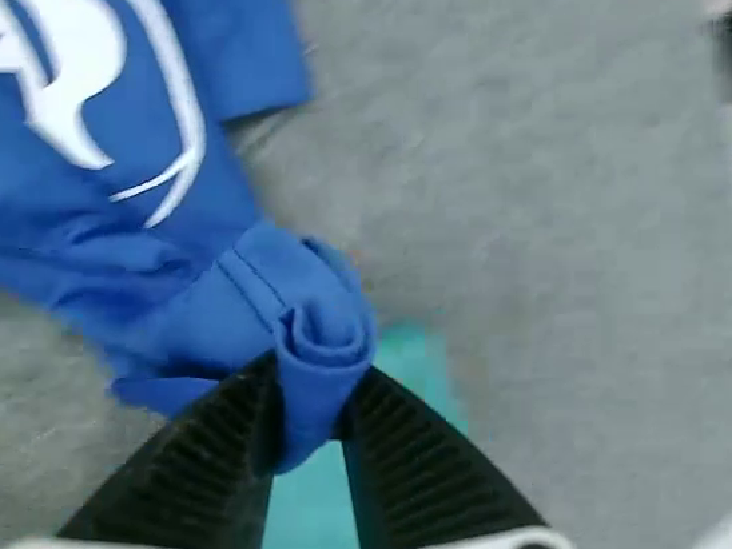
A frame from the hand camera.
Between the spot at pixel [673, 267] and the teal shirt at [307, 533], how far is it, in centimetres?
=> about 27.8 cm
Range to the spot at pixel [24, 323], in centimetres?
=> about 25.2 cm
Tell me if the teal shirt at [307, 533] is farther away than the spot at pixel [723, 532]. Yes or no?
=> no
